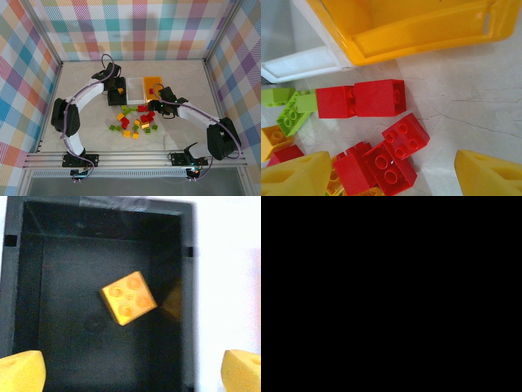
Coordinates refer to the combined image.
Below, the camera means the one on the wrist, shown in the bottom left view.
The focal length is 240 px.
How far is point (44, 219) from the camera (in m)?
0.17
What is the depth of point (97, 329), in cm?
21.8
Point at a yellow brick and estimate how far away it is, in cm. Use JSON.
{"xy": [128, 298], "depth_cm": 18.7}
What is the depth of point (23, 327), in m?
0.16
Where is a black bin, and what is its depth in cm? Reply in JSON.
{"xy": [18, 277], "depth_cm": 14.0}
